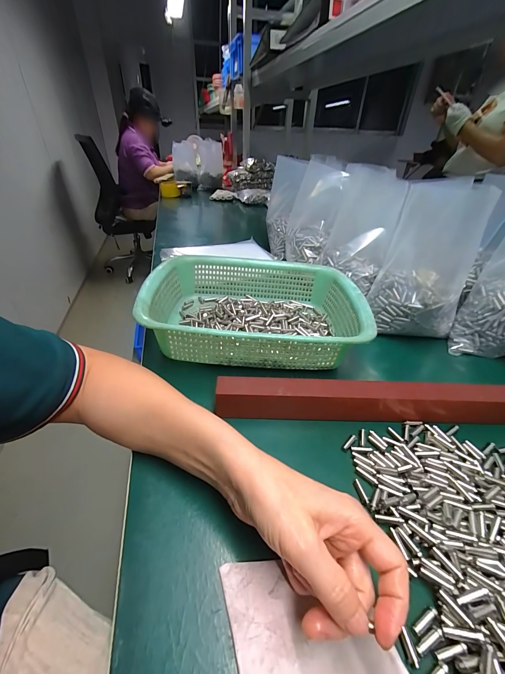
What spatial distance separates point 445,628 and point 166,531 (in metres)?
0.192

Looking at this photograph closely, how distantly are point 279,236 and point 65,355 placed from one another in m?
0.585

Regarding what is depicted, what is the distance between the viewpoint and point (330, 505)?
0.578 feet

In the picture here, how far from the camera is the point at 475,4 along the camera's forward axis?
578 mm

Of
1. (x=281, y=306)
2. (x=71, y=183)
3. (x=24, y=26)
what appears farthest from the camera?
(x=71, y=183)

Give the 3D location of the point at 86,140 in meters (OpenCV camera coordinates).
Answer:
(-0.993, -1.176, 1.683)

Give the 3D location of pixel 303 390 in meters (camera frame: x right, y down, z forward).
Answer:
(0.053, 0.056, 0.293)

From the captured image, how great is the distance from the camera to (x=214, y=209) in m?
1.286

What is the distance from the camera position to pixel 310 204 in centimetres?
62.6

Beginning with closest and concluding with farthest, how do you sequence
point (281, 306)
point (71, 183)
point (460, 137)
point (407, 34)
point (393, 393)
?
point (393, 393) < point (281, 306) < point (407, 34) < point (460, 137) < point (71, 183)

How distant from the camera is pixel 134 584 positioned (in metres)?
0.188

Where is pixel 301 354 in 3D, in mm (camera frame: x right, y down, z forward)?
(61, 22, 344)

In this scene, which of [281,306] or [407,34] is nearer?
[281,306]

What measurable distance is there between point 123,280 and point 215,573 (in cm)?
249.3

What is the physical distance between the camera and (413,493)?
24.5 cm

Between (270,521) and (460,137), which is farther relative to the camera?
(460,137)

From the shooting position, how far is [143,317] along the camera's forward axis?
12.27 inches

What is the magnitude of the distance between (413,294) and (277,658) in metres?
0.417

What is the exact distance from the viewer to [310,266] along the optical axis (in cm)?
48.8

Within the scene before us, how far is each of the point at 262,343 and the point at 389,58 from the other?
92.4 cm

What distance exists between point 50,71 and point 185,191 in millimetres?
1153

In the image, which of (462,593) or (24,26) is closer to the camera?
(462,593)

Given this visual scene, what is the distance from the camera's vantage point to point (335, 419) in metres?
0.313
